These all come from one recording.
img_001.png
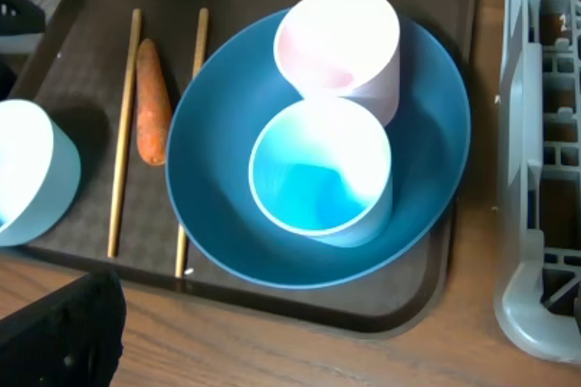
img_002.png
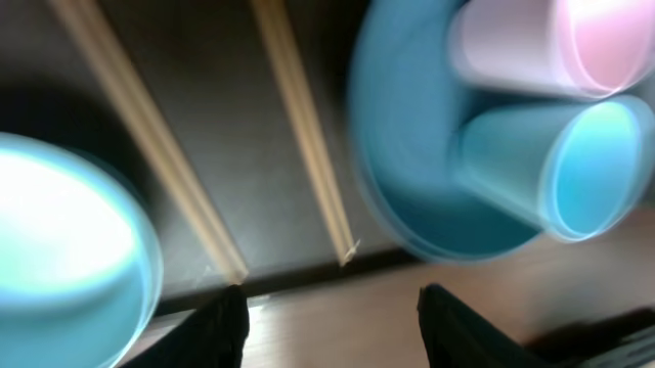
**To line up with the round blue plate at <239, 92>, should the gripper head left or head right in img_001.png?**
left

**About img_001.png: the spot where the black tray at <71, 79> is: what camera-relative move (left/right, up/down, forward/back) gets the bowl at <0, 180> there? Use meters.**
right by 0.039, then up by 0.091, then forward by 0.039

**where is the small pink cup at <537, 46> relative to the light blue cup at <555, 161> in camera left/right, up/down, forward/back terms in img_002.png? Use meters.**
left by 0.011, then up by 0.055, then back by 0.004

